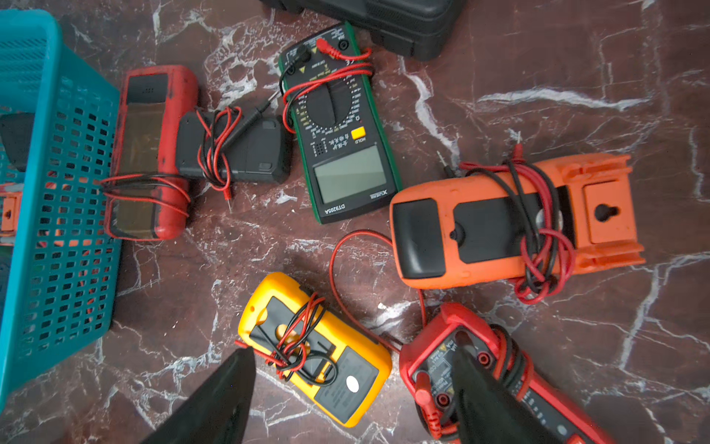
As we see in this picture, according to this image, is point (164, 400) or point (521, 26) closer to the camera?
point (521, 26)

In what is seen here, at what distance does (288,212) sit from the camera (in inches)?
10.89

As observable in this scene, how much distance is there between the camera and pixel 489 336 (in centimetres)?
17.7

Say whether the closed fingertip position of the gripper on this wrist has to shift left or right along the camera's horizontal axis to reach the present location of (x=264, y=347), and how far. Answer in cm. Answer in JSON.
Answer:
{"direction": "left", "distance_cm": 7.7}

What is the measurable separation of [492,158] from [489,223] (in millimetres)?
82

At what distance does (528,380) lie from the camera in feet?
0.545

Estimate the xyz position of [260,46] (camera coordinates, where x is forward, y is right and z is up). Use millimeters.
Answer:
(298, -106, 191)

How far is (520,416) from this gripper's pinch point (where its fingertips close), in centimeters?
5.4

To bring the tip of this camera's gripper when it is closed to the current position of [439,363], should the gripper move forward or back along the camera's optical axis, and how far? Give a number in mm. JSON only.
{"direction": "forward", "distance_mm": 88}

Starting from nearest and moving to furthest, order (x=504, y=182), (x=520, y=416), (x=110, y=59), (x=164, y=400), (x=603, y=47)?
(x=520, y=416) < (x=504, y=182) < (x=603, y=47) < (x=164, y=400) < (x=110, y=59)

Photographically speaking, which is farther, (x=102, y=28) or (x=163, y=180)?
(x=102, y=28)

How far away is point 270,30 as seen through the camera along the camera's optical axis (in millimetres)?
296

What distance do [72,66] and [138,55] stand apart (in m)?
0.121

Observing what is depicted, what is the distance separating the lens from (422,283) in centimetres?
19.4

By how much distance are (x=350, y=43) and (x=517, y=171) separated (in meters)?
0.179

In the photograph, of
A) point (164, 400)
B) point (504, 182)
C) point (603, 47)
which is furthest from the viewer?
point (164, 400)

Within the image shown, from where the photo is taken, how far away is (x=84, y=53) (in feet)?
1.199

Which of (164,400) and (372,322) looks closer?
(372,322)

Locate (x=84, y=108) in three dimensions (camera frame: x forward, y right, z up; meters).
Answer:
(0.258, -0.275, 0.106)

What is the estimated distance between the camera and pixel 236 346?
0.920 ft

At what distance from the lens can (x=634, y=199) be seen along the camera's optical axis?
207 millimetres

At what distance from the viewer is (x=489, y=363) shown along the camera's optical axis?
177 mm

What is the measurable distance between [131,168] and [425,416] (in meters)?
0.362

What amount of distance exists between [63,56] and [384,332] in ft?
1.279

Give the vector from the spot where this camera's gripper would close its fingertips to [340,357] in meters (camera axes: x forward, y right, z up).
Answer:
(0.122, -0.008, -0.062)

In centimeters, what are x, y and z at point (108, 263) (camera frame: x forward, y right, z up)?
(30.3, -29.3, -5.1)

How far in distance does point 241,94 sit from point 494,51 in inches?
10.87
